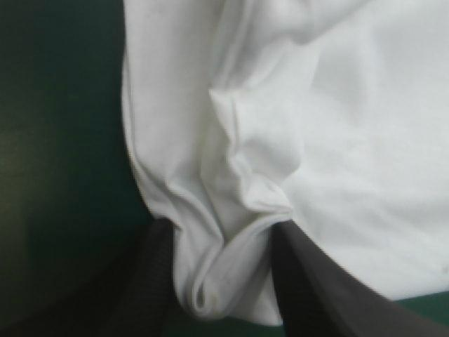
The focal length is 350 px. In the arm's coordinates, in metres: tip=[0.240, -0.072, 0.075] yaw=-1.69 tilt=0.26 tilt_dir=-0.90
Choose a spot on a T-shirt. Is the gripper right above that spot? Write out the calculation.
T-shirt: at (351, 140)
Going straight down, the gripper lands at: (226, 242)
Gap right in the image ≈ 0.045 m
Gap up in the image ≈ 0.033 m
Image right, in the arm's axes = (cos(yaw), sin(yaw)) = (cos(-1.69), sin(-1.69)) = (-0.119, -0.993)
Image up, in the arm's axes = (-sin(yaw), cos(yaw)) = (0.993, -0.119)
Move = gap right · image right + gap up · image up = 0.045 · (-0.119, -0.993) + 0.033 · (0.993, -0.119) = (0.027, -0.049) m
Goal = tip + move = (0.240, -0.072) + (0.027, -0.049) = (0.267, -0.121) m
Length of the move = √(0.027² + (-0.049)²) = 0.056 m
Lined up (within 0.02 m)? 0.056 ≥ 0.02, so no
